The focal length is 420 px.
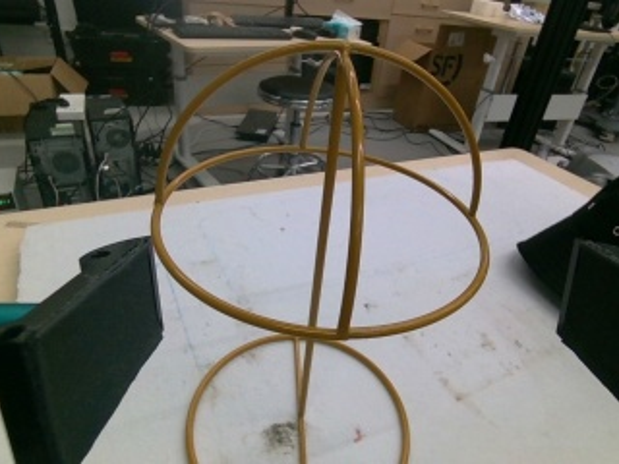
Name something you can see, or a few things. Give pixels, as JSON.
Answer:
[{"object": "stand", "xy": [333, 242]}]

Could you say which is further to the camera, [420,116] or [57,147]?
[420,116]

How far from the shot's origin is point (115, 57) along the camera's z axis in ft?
8.27

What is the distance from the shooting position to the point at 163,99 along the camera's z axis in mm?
2711

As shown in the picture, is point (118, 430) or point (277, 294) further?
point (277, 294)

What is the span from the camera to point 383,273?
1.487 ft

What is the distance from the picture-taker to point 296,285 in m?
0.43

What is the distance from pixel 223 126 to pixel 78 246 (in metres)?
2.23

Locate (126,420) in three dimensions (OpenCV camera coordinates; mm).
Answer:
(-125, 130, 288)

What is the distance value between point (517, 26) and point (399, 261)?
1980 millimetres

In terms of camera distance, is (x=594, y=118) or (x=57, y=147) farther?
(x=594, y=118)

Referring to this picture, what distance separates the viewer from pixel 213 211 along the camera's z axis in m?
0.53

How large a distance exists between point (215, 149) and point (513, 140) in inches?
57.50

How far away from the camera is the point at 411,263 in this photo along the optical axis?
47.3cm

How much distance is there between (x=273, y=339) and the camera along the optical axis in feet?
1.18

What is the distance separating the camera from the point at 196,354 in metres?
0.34

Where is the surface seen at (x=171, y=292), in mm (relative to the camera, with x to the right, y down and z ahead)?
(-131, 58, 399)

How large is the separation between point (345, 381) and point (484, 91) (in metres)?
2.25
